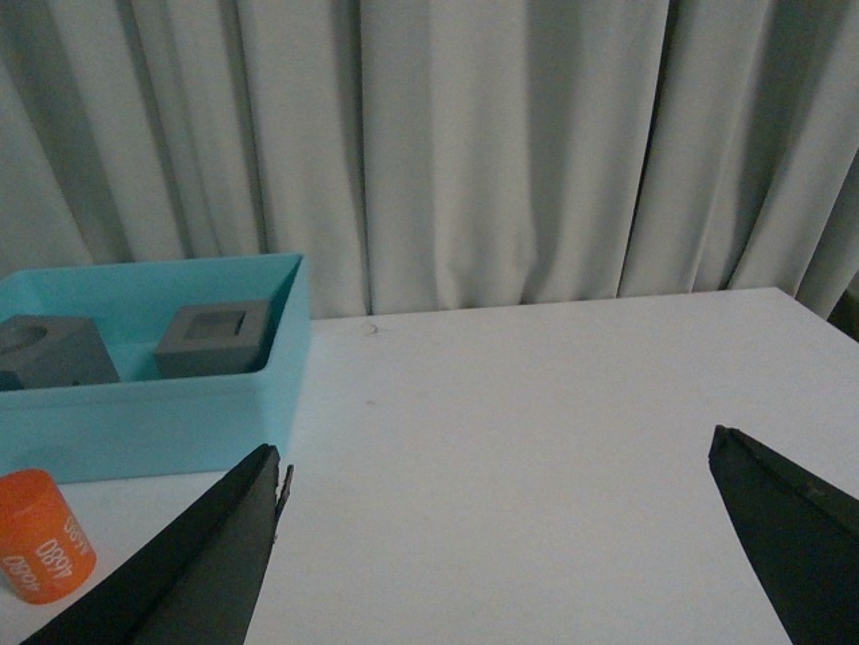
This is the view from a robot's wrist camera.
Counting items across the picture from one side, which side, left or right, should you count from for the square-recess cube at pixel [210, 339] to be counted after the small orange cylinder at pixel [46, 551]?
left
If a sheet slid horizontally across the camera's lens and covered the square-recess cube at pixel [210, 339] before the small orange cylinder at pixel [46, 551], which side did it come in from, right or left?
right
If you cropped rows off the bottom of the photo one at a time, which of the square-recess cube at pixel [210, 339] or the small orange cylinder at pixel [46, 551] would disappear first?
the small orange cylinder
